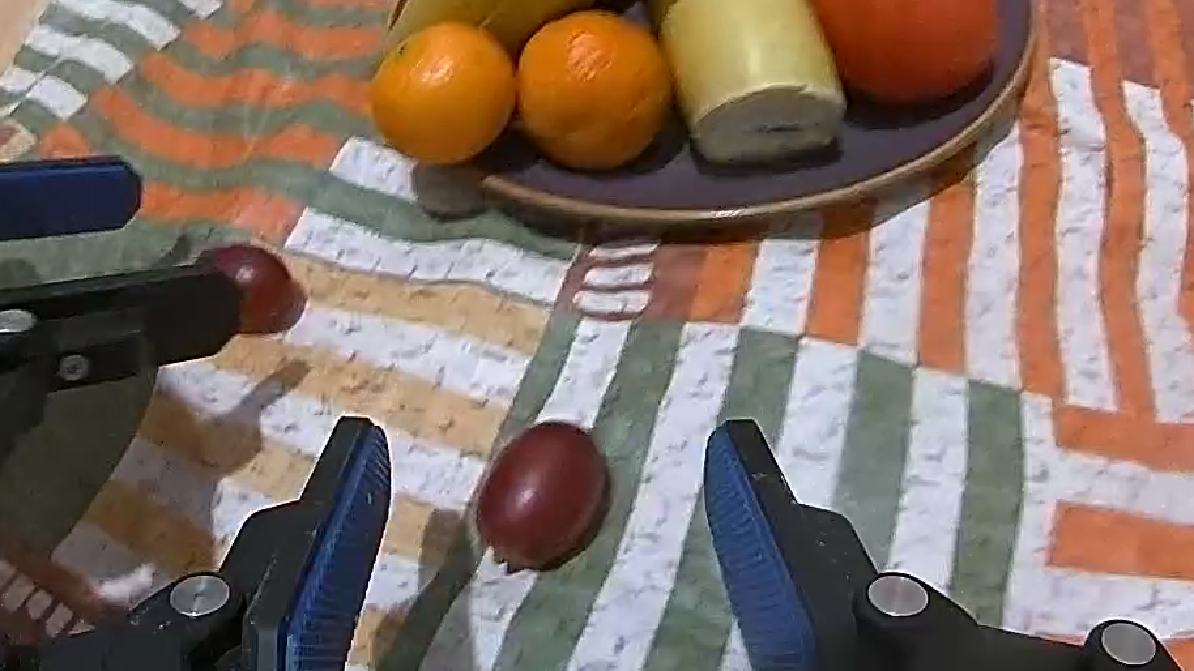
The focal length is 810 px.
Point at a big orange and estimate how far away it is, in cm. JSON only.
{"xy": [597, 85], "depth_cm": 17.8}
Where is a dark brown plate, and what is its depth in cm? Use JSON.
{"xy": [887, 144], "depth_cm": 17.4}
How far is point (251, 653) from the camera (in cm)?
6.9
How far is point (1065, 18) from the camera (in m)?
0.195
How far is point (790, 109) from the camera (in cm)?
16.6
